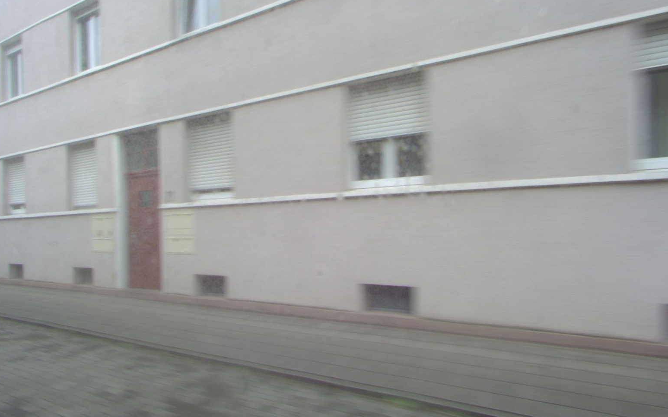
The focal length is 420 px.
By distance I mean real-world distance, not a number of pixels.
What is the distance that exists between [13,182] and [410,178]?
11.3 meters

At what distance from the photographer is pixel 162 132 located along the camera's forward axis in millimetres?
8166

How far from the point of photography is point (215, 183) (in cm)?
767

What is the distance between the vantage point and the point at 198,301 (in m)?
7.50

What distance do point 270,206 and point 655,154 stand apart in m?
5.02

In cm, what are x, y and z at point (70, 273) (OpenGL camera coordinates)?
(-623, -147, -958)

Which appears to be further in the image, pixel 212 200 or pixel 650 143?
pixel 212 200

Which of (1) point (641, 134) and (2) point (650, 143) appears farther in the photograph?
(2) point (650, 143)

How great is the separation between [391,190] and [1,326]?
20.8 ft

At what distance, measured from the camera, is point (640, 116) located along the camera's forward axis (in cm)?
471

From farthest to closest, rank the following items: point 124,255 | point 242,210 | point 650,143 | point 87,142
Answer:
1. point 87,142
2. point 124,255
3. point 242,210
4. point 650,143

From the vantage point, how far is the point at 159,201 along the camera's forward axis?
8404 mm

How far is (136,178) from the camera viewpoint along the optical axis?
29.0 feet

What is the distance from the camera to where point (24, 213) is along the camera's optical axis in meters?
10.6

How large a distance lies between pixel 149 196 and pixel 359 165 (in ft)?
17.6

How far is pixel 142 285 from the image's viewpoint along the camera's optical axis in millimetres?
8612

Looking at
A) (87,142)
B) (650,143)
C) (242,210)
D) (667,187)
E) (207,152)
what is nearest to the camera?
(667,187)

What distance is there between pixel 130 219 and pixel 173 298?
2.22 metres

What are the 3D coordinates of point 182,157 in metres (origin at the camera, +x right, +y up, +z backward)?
(-2.87, 0.93, -7.91)

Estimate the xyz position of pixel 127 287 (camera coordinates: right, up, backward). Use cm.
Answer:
(-442, -163, -876)

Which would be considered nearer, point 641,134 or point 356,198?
point 641,134

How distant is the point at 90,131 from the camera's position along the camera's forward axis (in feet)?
30.5

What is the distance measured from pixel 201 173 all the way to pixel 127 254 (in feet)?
8.98
